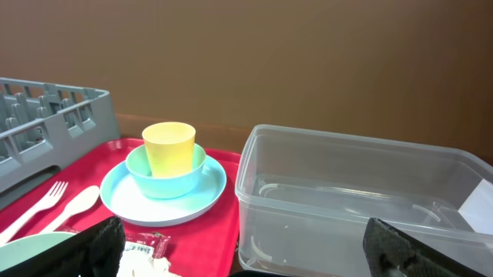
Along the approach direction, how far is the white fork past the fingertips? Round it.
=> 20 centimeters
What left-right shift would put the TCP in line with the green bowl at pixel (21, 249)? Round it.
=> 21 centimeters to the left
How far across, left or right, is the white fork from the jaws? Round it.
=> 27 centimeters to the left
In the hand cam, gripper up or down to aim squarely at the green bowl at pixel (21, 249)?
=> down
Would moving the gripper 5 centimeters in its pointing direction leave it still before the green bowl at pixel (21, 249)? True or false?
=> true
